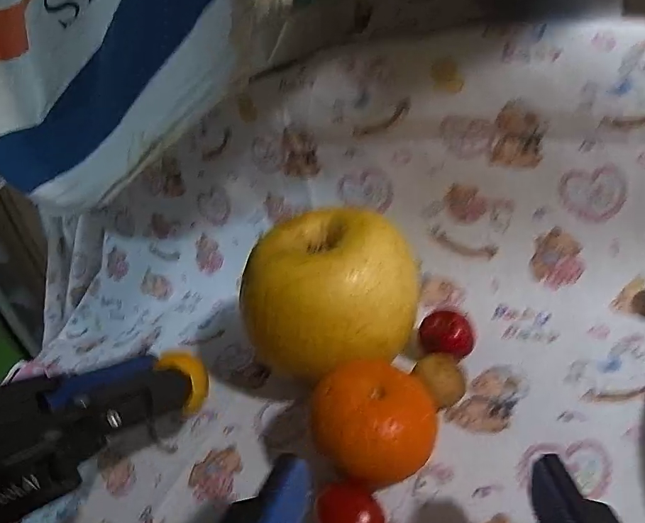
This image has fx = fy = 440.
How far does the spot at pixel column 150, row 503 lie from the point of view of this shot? 18.4 cm
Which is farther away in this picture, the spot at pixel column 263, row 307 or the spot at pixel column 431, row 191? the spot at pixel column 431, row 191
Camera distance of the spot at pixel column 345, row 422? 14.1 cm
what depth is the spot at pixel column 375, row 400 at 14.4 cm
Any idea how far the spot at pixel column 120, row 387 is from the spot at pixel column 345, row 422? 8.8 cm
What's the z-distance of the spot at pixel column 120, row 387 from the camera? 15.1 cm
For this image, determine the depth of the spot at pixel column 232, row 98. 27.5 cm
